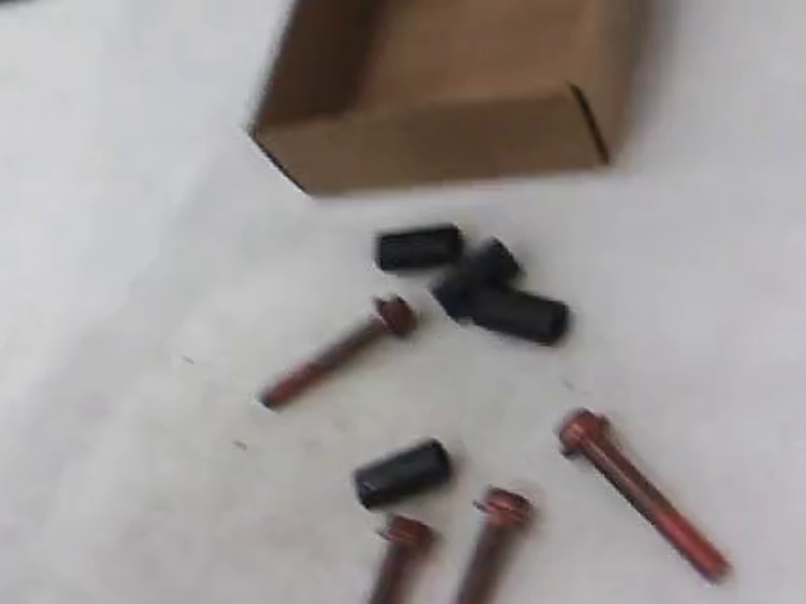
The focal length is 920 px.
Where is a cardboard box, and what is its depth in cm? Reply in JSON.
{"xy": [394, 83], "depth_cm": 38.1}
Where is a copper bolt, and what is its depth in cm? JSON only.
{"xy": [394, 318], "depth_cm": 33.2}
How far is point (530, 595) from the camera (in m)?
0.30
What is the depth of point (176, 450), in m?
0.37
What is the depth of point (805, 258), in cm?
28.8
